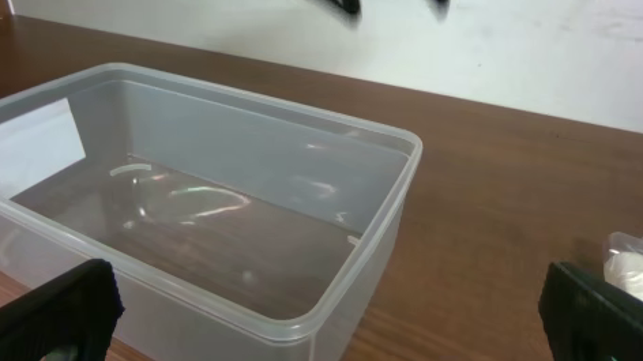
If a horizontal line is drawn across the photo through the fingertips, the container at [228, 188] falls above it.
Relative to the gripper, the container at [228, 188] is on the left.
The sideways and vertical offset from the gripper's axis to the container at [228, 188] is 9.4 centimeters to the left and 16.2 centimeters down.
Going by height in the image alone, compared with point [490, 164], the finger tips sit lower.
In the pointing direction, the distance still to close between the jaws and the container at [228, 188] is 28.2 centimeters.
